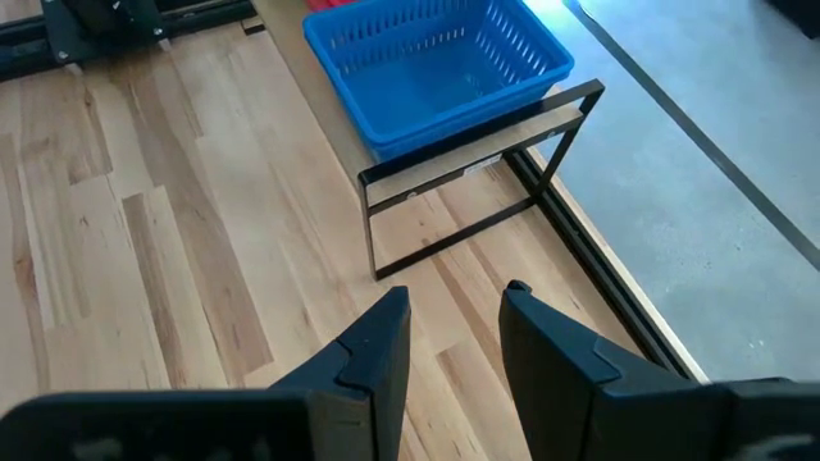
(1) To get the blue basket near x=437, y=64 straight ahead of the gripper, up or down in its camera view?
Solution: Up.
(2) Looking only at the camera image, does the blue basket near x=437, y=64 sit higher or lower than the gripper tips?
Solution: Higher.
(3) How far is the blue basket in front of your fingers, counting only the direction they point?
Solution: 277 mm.
